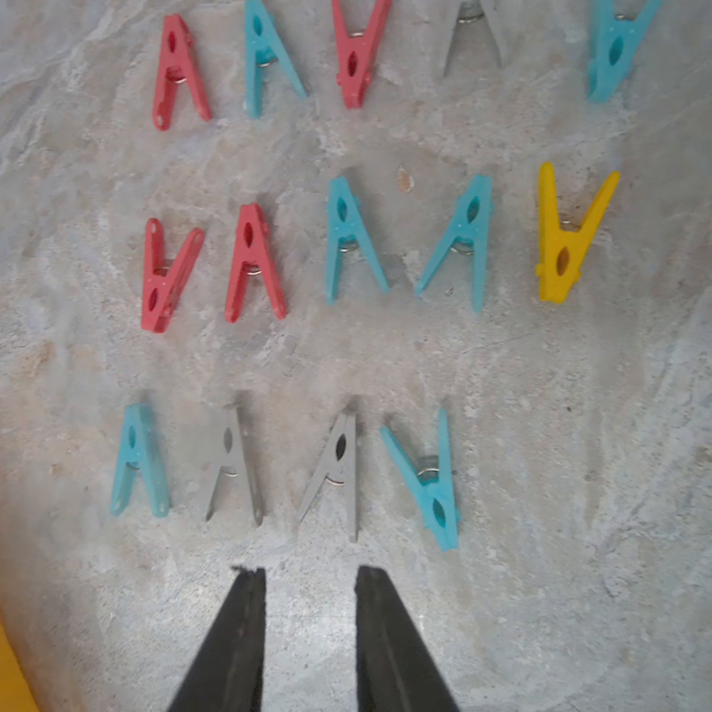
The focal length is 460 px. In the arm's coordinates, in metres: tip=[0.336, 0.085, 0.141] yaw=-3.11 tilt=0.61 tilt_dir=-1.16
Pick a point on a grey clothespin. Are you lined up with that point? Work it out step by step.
Grey clothespin: pixel (336, 468)
Where the gripper would land, going straight down: (380, 466)
Offset right in the image ≈ -0.019 m
Offset up in the image ≈ 0.001 m
Image right, in the arm's axes = (cos(yaw), sin(yaw)) = (cos(-3.11), sin(-3.11)) = (-1.000, -0.032)
Image up, in the arm's axes = (-sin(yaw), cos(yaw)) = (0.032, -1.000)
Move = offset right * image right + offset up * image up = -0.019 * (-1.000, -0.032) + 0.001 * (0.032, -1.000) = (0.019, 0.000) m
Goal = tip + move = (0.336, 0.085) + (0.019, 0.000) = (0.355, 0.085) m
Length of the move = sqrt(0.019^2 + 0.000^2) = 0.019 m
Lined up (within 0.02 m)? 0.019 < 0.02, so yes
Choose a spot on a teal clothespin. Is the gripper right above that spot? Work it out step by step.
Teal clothespin: pixel (468, 228)
Where the gripper would land, going straight down: (380, 466)
Offset right in the image ≈ 0.041 m
Offset up in the image ≈ 0.100 m
Image right, in the arm's axes = (cos(yaw), sin(yaw)) = (cos(-3.11), sin(-3.11)) = (-1.000, -0.032)
Image up, in the arm's axes = (-sin(yaw), cos(yaw)) = (0.032, -1.000)
Move = offset right * image right + offset up * image up = 0.041 * (-1.000, -0.032) + 0.100 * (0.032, -1.000) = (-0.038, -0.101) m
Goal = tip + move = (0.336, 0.085) + (-0.038, -0.101) = (0.298, -0.016) m
Length of the move = sqrt((-0.038)^2 + (-0.101)^2) = 0.108 m
Lined up (within 0.02 m)? 0.108 >= 0.02, so no
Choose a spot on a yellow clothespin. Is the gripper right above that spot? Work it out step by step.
Yellow clothespin: pixel (564, 245)
Where the gripper would land, going straight down: (380, 466)
Offset right in the image ≈ 0.079 m
Offset up in the image ≈ 0.091 m
Image right, in the arm's axes = (cos(yaw), sin(yaw)) = (cos(-3.11), sin(-3.11)) = (-1.000, -0.032)
Image up, in the arm's axes = (-sin(yaw), cos(yaw)) = (0.032, -1.000)
Move = offset right * image right + offset up * image up = 0.079 * (-1.000, -0.032) + 0.091 * (0.032, -1.000) = (-0.076, -0.094) m
Goal = tip + move = (0.336, 0.085) + (-0.076, -0.094) = (0.260, -0.009) m
Length of the move = sqrt((-0.076)^2 + (-0.094)^2) = 0.121 m
Lined up (within 0.02 m)? 0.121 >= 0.02, so no
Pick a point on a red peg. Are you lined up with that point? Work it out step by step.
Red peg: pixel (359, 49)
Where the gripper would land, going straight down: (380, 466)
Offset right in the image ≈ -0.006 m
Offset up in the image ≈ 0.183 m
Image right, in the arm's axes = (cos(yaw), sin(yaw)) = (cos(-3.11), sin(-3.11)) = (-1.000, -0.032)
Image up, in the arm's axes = (-sin(yaw), cos(yaw)) = (0.032, -1.000)
Move = offset right * image right + offset up * image up = -0.006 * (-1.000, -0.032) + 0.183 * (0.032, -1.000) = (0.012, -0.183) m
Goal = tip + move = (0.336, 0.085) + (0.012, -0.183) = (0.348, -0.098) m
Length of the move = sqrt(0.012^2 + (-0.183)^2) = 0.183 m
Lined up (within 0.02 m)? 0.183 >= 0.02, so no
